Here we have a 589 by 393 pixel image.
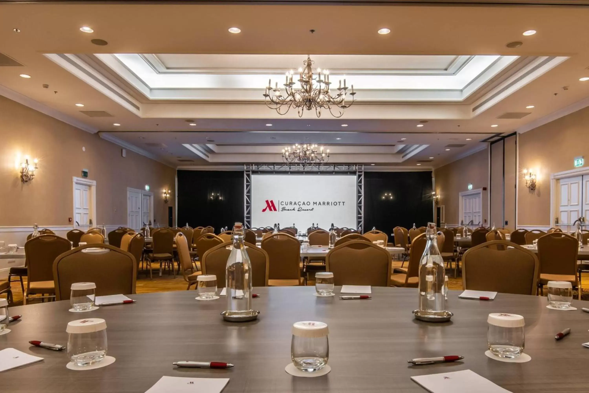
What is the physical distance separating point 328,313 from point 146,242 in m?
7.57

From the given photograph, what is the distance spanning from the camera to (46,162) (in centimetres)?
888

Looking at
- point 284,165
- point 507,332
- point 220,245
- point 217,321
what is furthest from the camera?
point 284,165

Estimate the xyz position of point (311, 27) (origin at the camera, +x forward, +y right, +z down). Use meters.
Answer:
(5.03, 0.19, -1.95)

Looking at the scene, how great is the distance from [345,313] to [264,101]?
807cm

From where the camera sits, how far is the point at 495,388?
2.77ft

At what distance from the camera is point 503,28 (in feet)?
16.4

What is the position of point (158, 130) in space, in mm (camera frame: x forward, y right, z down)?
(10883, -3400, -1637)

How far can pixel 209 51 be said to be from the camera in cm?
590

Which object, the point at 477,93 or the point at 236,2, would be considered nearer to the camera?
the point at 236,2

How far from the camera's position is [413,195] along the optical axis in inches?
728

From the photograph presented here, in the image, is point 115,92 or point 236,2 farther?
point 115,92

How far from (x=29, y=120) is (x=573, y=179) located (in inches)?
422

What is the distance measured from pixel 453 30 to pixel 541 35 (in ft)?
3.50

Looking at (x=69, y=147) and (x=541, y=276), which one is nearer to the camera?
(x=541, y=276)

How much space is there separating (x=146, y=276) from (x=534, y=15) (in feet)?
24.3

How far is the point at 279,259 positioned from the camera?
4.24 m

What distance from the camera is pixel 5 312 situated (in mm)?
1335

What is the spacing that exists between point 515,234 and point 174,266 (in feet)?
22.7

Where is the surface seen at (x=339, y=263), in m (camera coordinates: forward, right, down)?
(2.84, 0.30, 0.44)

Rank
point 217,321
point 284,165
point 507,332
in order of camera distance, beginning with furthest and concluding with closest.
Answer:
point 284,165 > point 217,321 > point 507,332

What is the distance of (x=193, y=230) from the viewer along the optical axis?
9320 mm

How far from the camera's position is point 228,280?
1497 mm
